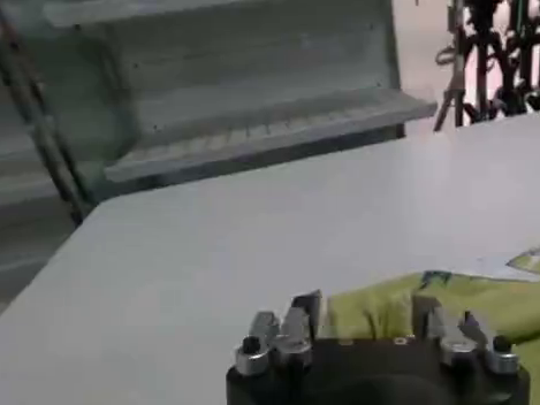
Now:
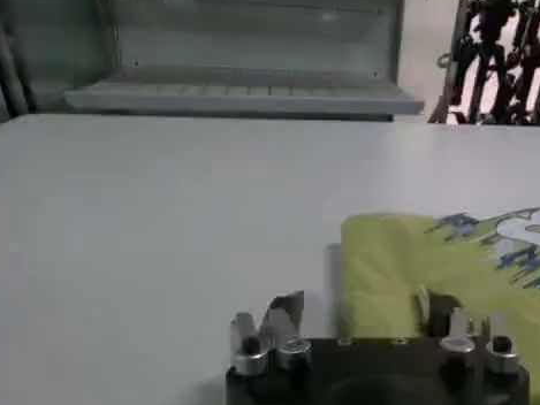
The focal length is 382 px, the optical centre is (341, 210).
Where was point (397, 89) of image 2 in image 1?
[404, 94]
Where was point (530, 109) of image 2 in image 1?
[535, 85]
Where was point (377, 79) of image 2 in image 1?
[381, 89]
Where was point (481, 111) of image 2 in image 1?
[489, 98]
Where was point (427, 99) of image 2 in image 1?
[437, 99]
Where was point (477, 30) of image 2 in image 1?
[469, 23]
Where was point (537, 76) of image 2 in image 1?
[535, 53]
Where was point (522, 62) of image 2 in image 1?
[519, 44]
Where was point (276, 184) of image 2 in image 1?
[359, 218]
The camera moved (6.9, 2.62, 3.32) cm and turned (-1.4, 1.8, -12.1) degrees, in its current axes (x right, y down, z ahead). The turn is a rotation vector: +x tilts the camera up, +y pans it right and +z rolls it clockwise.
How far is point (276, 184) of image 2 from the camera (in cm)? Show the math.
Same point in image 1: (359, 218)
Lens distortion: small
Without the rotation = (359, 218) rotated by (1.4, -1.8, 12.1) degrees = (346, 211)
Disparity in x = 346 - 276 = 70 px
Pixels from centre = 346 - 341 = 5 px
Depth = (focal length * move right - pixels from centre * move ahead) / disparity = (382 * 6.9 - 5 * 3.32) / 70 = (2635.8 - 16.6) / 70 = 2619.2 / 70 = 37.4 cm
